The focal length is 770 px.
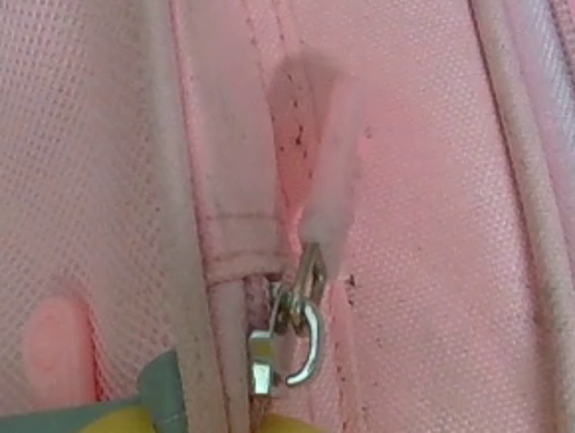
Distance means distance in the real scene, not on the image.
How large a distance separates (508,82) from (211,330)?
2.59 inches

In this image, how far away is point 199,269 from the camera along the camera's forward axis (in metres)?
0.09

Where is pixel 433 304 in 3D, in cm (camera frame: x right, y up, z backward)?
(2.2, -1.3, -12.4)

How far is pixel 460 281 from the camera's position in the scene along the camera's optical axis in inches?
4.86

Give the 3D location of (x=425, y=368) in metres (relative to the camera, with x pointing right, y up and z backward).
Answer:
(0.021, -0.023, -0.123)

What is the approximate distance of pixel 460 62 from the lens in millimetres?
126

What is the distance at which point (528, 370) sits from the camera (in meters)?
0.12

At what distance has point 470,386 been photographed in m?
0.12

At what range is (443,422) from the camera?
122 millimetres

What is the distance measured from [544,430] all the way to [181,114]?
7.3cm

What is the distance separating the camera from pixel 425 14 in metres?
0.13

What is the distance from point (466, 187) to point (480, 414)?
3.4 centimetres

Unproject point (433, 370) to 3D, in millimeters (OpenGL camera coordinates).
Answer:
(22, -23, -123)

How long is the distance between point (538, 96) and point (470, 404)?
0.05m

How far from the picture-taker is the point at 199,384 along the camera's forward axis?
0.268 ft

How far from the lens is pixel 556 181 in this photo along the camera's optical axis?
123 mm
